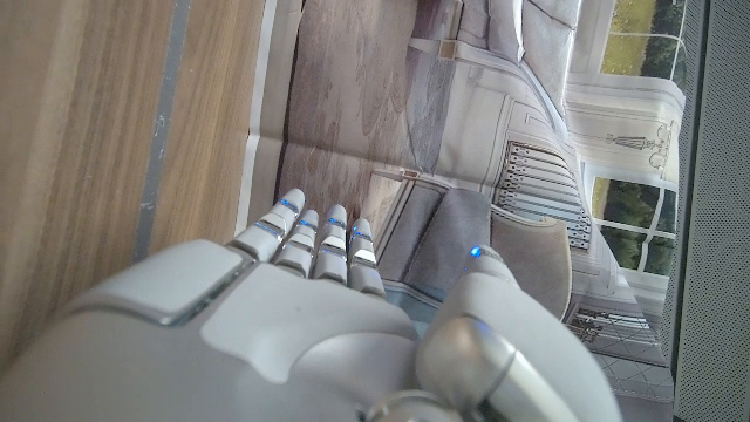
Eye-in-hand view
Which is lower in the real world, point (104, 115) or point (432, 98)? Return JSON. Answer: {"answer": "point (104, 115)"}
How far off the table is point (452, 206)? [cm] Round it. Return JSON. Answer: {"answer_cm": 34}
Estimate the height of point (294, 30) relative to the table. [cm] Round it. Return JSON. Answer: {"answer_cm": 5}
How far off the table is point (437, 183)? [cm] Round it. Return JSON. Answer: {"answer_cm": 30}
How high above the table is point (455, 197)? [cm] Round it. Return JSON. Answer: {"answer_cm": 34}
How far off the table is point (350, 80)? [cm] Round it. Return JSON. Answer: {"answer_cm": 14}
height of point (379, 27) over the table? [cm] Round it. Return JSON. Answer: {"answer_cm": 17}
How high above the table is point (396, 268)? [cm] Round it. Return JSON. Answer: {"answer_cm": 27}
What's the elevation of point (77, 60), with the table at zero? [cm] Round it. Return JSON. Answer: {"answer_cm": 0}
